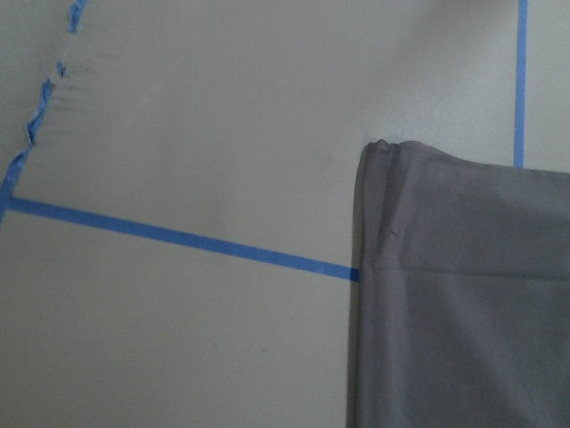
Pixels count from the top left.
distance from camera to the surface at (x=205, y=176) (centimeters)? about 32 cm
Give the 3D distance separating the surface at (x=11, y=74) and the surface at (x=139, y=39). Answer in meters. about 0.10 m
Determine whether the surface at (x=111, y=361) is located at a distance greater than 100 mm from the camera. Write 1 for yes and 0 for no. 1
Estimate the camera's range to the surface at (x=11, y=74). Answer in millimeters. about 313 mm
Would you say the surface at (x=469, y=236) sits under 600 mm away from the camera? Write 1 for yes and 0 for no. 1
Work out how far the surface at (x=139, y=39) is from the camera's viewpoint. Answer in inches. about 13 in
